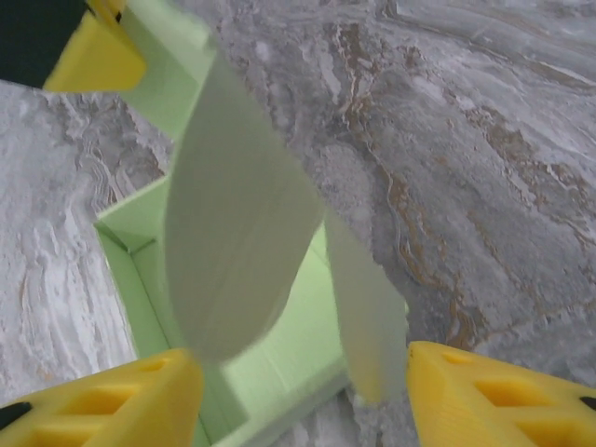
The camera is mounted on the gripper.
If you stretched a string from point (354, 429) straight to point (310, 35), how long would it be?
332 mm

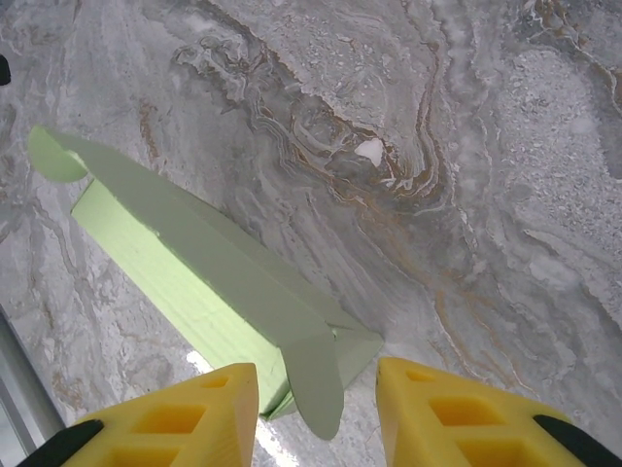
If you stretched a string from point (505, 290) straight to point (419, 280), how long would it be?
48 mm

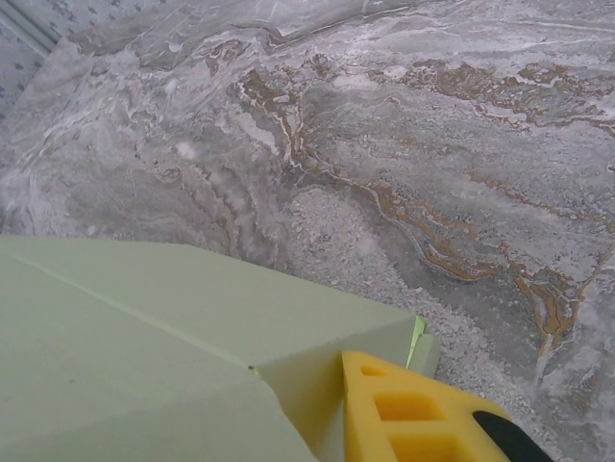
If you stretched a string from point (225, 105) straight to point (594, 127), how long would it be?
273 mm

